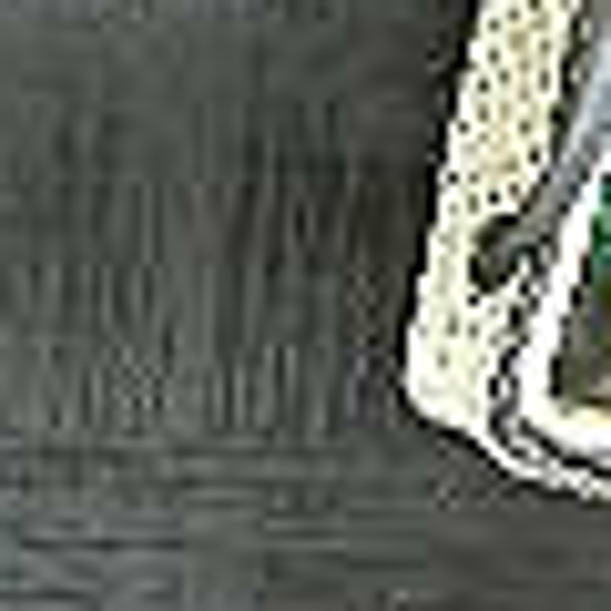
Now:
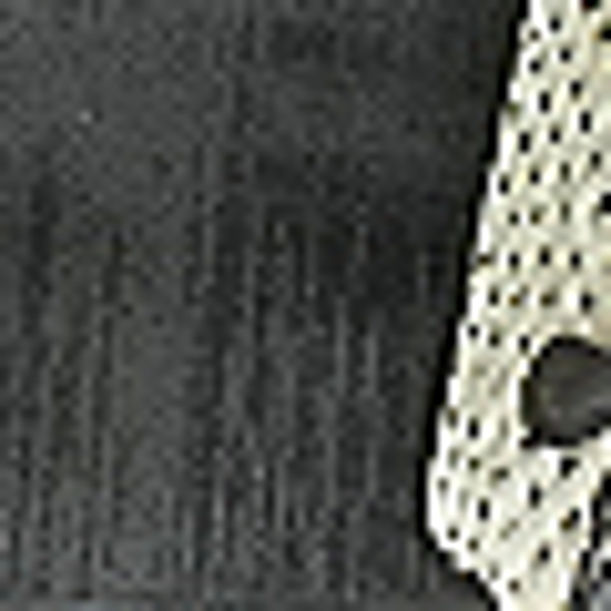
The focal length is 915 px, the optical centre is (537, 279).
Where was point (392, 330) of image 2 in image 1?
[378, 240]
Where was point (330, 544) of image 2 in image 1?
[328, 403]
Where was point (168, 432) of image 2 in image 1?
[201, 312]
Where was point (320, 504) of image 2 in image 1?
[320, 372]
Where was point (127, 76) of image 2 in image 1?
[171, 34]
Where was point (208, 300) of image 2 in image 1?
[233, 210]
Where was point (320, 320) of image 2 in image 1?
[320, 231]
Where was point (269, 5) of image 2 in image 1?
out of view
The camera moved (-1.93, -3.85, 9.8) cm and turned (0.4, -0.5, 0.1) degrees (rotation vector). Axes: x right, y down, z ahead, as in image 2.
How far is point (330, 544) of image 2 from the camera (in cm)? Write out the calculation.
Match in image 1: (328, 403)
Lens distortion: small
Without the rotation = (328, 403) rotated by (-0.4, 0.5, -0.1) degrees = (336, 410)
Shift in y = 410 − 544 = -134 px
Pixels from centre = 410 − 279 = 131 px
Depth = (focal length × move down − pixels from centre × move ahead) ÷ shift = (915 × (-3.85) − 131 × 9.8) ÷ (-134) = (-3522.75 − 1283.8) ÷ (-134) = -4806.55 ÷ (-134) = 35.9 cm
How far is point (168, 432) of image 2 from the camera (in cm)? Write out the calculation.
Match in image 1: (201, 312)
Lens distortion: small
Without the rotation = (201, 312) rotated by (-0.4, 0.5, -0.1) degrees = (210, 319)
Shift in y = 319 − 432 = -113 px
Pixels from centre = 319 − 279 = 40 px
Depth = (focal length × move down − pixels from centre × move ahead) ÷ shift = (915 × (-3.85) − 40 × 9.8) ÷ (-113) = (-3522.75 − 392) ÷ (-113) = -3914.75 ÷ (-113) = 34.6 cm
